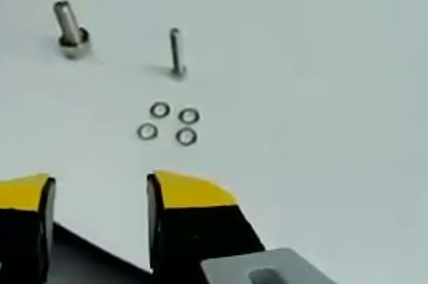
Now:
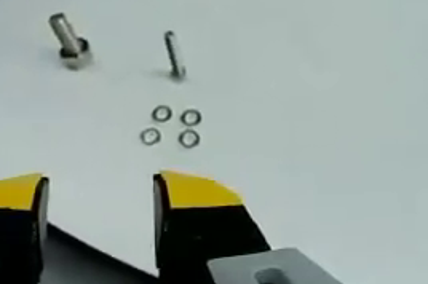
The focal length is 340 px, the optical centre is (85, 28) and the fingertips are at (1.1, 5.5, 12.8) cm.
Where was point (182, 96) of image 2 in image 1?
[181, 94]
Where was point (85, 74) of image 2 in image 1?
[83, 65]
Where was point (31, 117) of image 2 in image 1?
[25, 104]
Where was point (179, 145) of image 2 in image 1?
[176, 142]
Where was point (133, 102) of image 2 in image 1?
[131, 97]
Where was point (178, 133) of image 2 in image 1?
[175, 130]
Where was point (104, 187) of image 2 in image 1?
[100, 181]
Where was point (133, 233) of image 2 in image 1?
[127, 229]
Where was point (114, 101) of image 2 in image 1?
[112, 95]
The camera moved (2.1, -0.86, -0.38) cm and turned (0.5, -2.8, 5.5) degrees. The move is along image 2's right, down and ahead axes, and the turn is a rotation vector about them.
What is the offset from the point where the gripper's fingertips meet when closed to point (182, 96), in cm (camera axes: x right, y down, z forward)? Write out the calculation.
Same point in image 1: (181, 94)
Lens distortion: small
With the camera's turn undone = (181, 94) rotated by (-0.5, 2.8, -5.5) degrees = (206, 88)
Disparity in x = 206 - 182 = 24 px
Pixels from centre = 206 - 85 = 121 px
Depth = (focal length * move right - pixels from centre * move ahead) / disparity = (340 * 2.1 - 121 * (-0.38)) / 24 = (714 - (-45.98)) / 24 = 759.98 / 24 = 31.7 cm
Right of the camera: about 9.5 cm
Down from the camera: about 6.6 cm
From the fingertips = (right, down, depth) - fingertips = (9.5, 6.6, 31.7) - (1.1, 5.5, 12.8) = (8.4, 1.1, 18.9) cm
Would the fingertips close on that exact spot? no
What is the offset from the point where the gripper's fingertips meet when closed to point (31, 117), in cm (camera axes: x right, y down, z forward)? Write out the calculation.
Same point in image 1: (25, 104)
Lens distortion: small
With the camera's turn undone = (25, 104) rotated by (-0.5, 2.8, -5.5) degrees = (50, 111)
Disparity in x = 50 - 31 = 19 px
Pixels from centre = 50 - 85 = -35 px
Depth = (focal length * move right - pixels from centre * move ahead) / disparity = (340 * 2.1 - (-35) * (-0.38)) / 19 = (714 - 13.3) / 19 = 700.7 / 19 = 36.9 cm
Right of the camera: about -6.1 cm
Down from the camera: about 10.0 cm
From the fingertips = (right, down, depth) - fingertips = (-6.1, 10.0, 36.9) - (1.1, 5.5, 12.8) = (-7.2, 4.5, 24.1) cm
Would the fingertips close on that exact spot? no
